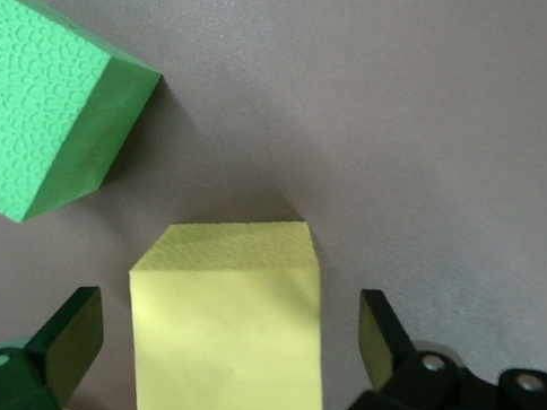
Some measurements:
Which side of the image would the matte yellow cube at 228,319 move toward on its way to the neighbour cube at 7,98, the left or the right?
left

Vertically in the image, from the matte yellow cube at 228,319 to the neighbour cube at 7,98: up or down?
up

